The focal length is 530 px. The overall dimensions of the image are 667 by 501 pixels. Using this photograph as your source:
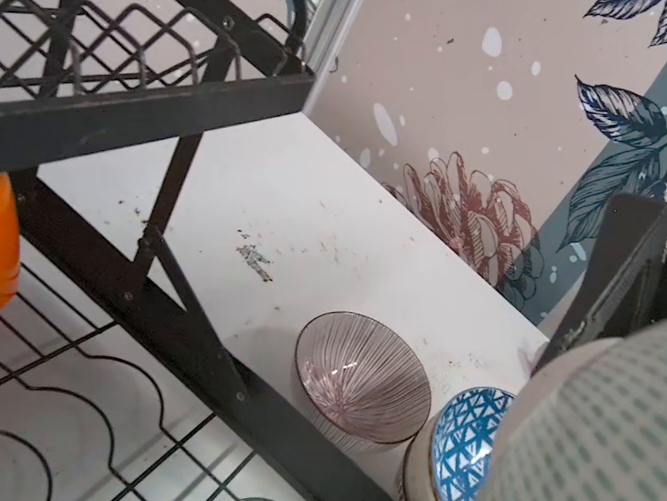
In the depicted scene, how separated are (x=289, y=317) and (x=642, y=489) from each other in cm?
46.9

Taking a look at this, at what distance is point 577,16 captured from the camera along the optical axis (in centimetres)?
62.0

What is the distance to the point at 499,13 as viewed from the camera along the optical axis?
2.227 feet

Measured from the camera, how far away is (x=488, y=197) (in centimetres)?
75.9

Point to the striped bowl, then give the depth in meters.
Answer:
[364,375], 0.463 meters

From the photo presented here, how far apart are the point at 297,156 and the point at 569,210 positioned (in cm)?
37.3

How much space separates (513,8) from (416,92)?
0.583 ft

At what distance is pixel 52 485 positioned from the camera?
320 mm

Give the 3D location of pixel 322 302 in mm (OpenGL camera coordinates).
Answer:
(-5, -47, -545)

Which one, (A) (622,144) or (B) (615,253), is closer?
(B) (615,253)

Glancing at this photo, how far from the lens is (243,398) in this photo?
0.364 m

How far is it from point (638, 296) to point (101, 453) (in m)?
0.303

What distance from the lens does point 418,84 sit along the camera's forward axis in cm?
77.6

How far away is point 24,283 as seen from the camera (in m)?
0.400

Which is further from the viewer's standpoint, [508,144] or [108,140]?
[508,144]

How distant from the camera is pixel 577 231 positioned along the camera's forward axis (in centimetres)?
69.2

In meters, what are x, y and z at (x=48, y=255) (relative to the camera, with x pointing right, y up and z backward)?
(-0.186, -0.003, -0.418)

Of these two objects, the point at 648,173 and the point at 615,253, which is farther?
the point at 648,173
